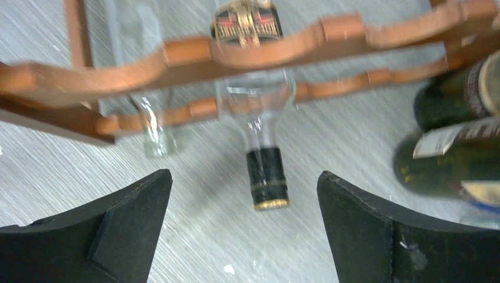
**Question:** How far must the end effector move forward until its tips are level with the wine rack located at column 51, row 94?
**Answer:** 1.7 centimeters

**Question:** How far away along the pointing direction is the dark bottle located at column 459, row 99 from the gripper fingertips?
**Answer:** 11.2 centimeters

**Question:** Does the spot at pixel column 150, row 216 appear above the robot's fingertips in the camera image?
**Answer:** no

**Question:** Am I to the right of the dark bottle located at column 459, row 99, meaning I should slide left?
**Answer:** no

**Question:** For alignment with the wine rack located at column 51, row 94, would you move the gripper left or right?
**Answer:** left

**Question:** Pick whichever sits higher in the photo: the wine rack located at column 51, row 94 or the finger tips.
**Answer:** the wine rack located at column 51, row 94

